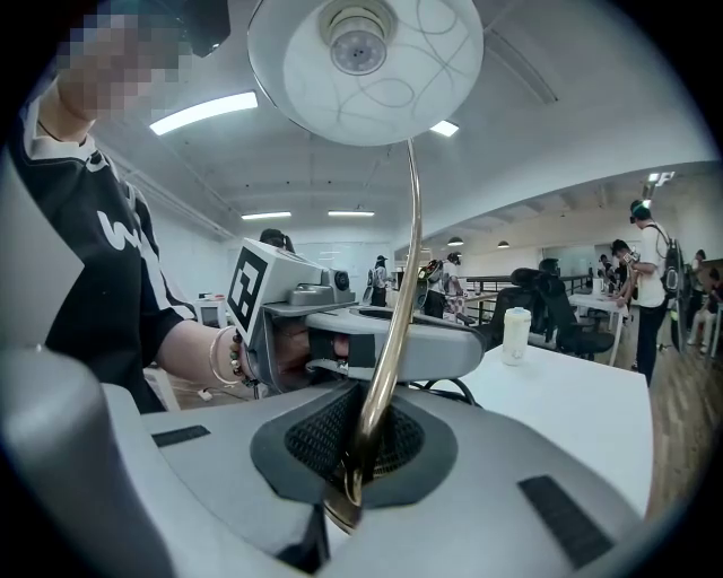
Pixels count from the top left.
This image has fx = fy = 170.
Report the depth value at the spot at pixel (447, 204). I need it in m.
3.19

Next: the spot at pixel (385, 234) or the spot at pixel (255, 166), which is closer to the camera?
spot at pixel (255, 166)

Is the separation between the spot at pixel (305, 225) and the camera under 6.8 m? Write 1 for yes and 0 for no.
1

